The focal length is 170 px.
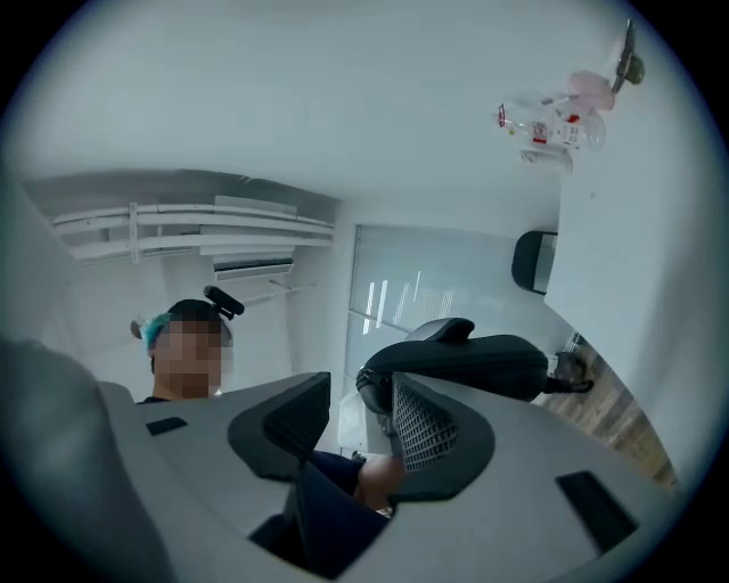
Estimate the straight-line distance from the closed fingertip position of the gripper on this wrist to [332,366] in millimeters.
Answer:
2964

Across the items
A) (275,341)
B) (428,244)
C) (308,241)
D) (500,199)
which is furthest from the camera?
(275,341)

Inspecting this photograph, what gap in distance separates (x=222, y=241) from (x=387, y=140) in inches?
57.69

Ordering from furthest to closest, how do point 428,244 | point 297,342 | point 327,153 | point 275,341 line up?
point 297,342 > point 275,341 > point 428,244 > point 327,153

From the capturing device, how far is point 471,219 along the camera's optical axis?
4.118ft

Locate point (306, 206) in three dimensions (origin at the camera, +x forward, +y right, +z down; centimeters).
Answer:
(223.1, -74.8, -115.6)

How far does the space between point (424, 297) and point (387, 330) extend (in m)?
0.611

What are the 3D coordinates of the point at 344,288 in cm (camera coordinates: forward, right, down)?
(226.8, -20.9, -0.3)

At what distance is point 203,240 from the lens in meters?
1.094

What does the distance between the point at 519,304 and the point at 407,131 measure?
1505 millimetres

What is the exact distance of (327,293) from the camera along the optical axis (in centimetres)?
248.3

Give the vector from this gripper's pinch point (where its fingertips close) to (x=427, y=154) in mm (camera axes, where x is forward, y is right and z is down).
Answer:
(587, 340, -719)

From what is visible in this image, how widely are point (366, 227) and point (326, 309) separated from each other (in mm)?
1343

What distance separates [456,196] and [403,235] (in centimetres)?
61.7

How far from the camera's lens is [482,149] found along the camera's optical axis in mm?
523

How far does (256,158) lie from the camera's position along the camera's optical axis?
0.827 m

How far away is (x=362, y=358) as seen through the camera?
231.8 centimetres

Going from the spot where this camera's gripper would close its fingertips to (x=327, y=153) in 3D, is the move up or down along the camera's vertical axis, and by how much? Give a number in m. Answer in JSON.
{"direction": "up", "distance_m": 0.809}

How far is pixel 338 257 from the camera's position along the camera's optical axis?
2232 mm

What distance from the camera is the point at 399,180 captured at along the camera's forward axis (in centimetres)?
112.7

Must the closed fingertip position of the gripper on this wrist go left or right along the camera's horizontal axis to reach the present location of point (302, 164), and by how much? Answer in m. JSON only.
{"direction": "left", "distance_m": 0.376}

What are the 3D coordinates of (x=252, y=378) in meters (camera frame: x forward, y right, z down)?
(2.426, -1.810, 1.507)

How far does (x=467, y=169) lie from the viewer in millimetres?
728

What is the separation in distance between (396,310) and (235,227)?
1.825 metres

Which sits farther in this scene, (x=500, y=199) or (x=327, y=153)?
(x=500, y=199)

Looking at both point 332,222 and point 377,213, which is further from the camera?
point 332,222

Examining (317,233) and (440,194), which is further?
(317,233)
